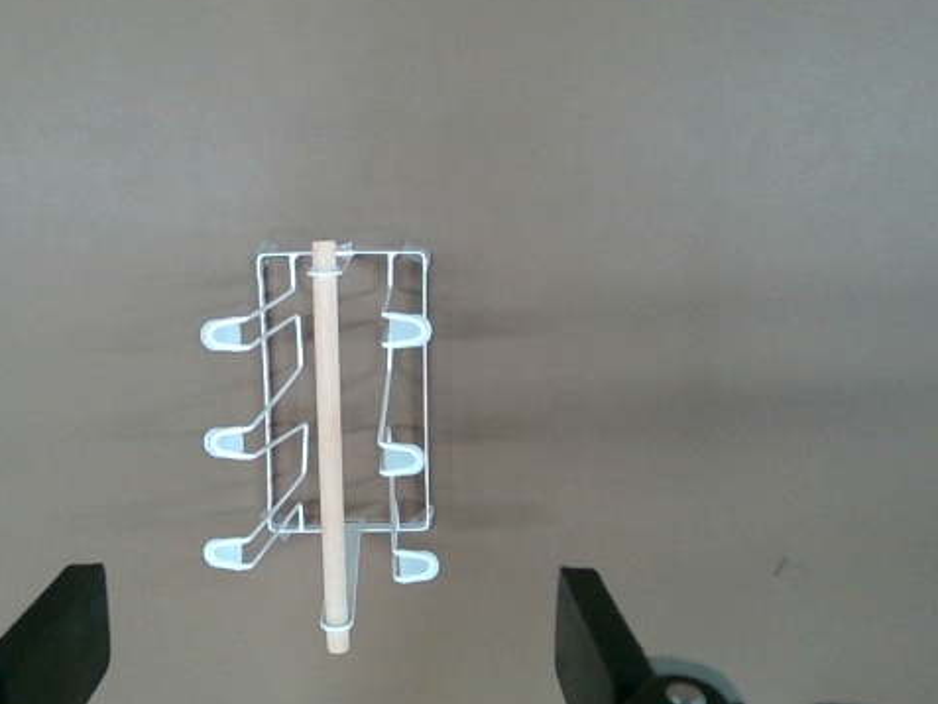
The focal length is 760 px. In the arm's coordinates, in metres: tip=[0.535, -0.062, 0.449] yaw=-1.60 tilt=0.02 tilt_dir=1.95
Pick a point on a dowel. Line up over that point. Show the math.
Dowel: at (323, 248)
Where the gripper would land: (378, 348)
Offset right in the picture: about -0.025 m
Offset up in the picture: about 0.079 m
Picture right, in the arm's axes = (cos(yaw), sin(yaw)) = (cos(-1.60), sin(-1.60)) = (-0.029, -1.000)
Picture up, in the arm's axes = (-sin(yaw), cos(yaw)) = (1.000, -0.029)
Move = offset right * picture right + offset up * picture up = -0.025 * (-0.029, -1.000) + 0.079 * (1.000, -0.029) = (0.080, 0.023) m
Target = tip + move = (0.535, -0.062) + (0.080, 0.023) = (0.615, -0.039) m
Distance to move = sqrt(0.080^2 + 0.023^2) = 0.083 m
Lined up before moving (within 0.02 m)? 0.083 >= 0.02, so no
